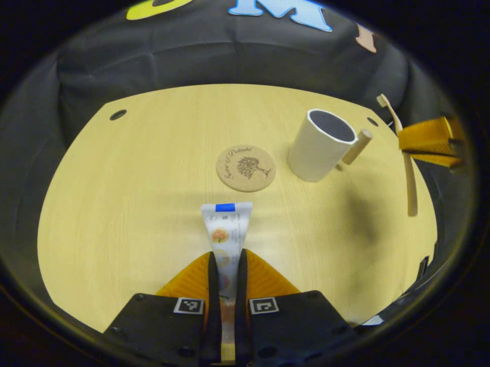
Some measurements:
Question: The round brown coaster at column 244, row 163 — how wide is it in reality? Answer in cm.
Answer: approximately 10.0 cm

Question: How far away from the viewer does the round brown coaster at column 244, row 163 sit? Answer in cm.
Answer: approximately 27.3 cm

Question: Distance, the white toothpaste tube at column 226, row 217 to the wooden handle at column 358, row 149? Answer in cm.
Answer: approximately 26.6 cm

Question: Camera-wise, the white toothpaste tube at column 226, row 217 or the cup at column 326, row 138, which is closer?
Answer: the white toothpaste tube

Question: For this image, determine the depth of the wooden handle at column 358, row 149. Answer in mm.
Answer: approximately 213 mm

